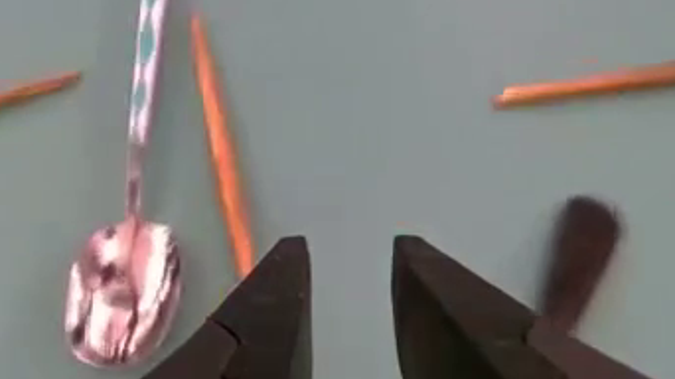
- Work out how far point (218, 24) is from the camera's viewpoint.
- Around 25.8 centimeters.
- Find the depth of point (395, 166).
- Roughly 23.7 centimeters from the viewpoint.
- Along the viewing direction, how far away is point (299, 145)?
- Close to 23.8 centimeters.
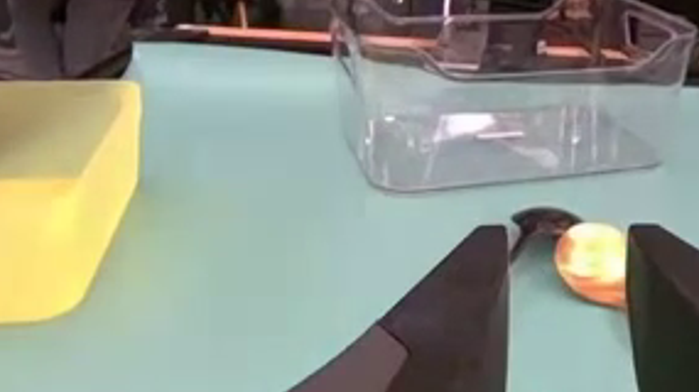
- Work out how far point (219, 33) is from the camera's viewpoint.
- Around 87.9 centimeters.
- Find the depth of point (190, 356).
- Roughly 39.5 centimeters from the viewpoint.
- Along the viewing direction, how far away is point (344, 246)?
- Close to 48.2 centimeters.
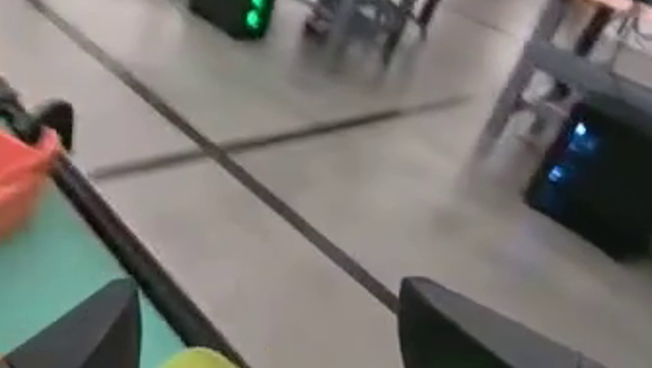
- Work out how far point (575, 176) is from the camera's viewpoint.
- Around 285.0 centimeters.
- Find the depth of point (475, 277).
- Roughly 229.8 centimeters from the viewpoint.
- Along the viewing direction, how far away is point (633, 18)?
- Close to 308.5 centimeters.
